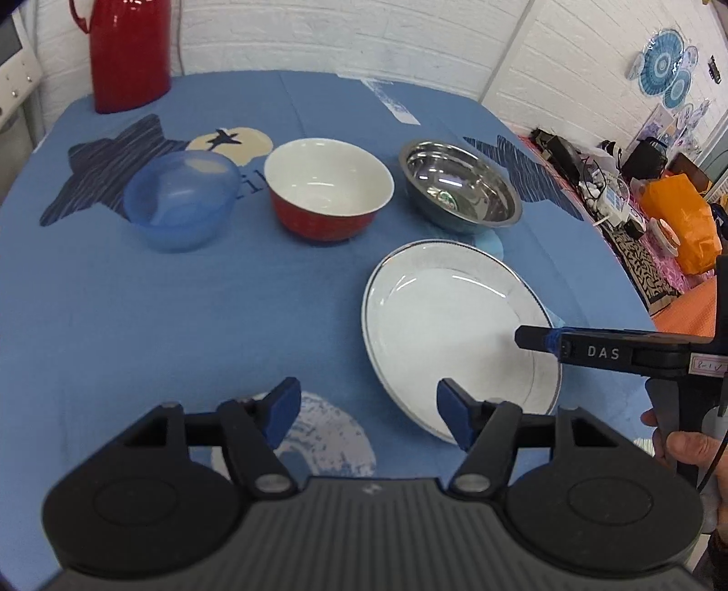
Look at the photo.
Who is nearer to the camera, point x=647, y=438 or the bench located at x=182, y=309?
It's the bench located at x=182, y=309.
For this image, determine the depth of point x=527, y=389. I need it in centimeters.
Maybe 25.6 cm.
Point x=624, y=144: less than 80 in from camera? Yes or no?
yes
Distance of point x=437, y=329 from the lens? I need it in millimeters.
The camera is 269 mm from point x=437, y=329.
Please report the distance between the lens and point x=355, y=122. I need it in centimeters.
44.0 cm.
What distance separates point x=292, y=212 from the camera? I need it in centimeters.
Around 24.5 cm.
